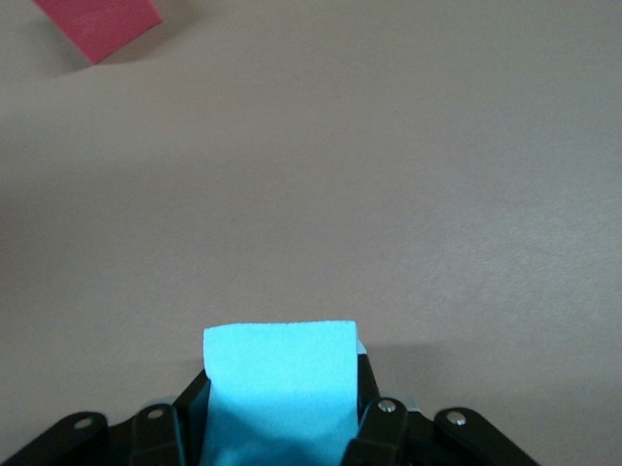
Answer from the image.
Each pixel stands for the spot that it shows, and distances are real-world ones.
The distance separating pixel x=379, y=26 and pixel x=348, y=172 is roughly 4.2 in.
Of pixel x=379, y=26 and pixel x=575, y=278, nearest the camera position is pixel x=575, y=278.
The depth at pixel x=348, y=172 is 8.5 in.
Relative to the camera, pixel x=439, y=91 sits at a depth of 8.8 in.
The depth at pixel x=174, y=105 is 9.7 in.
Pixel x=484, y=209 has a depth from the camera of 7.8 in.
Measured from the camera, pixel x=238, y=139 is 9.2 in away.
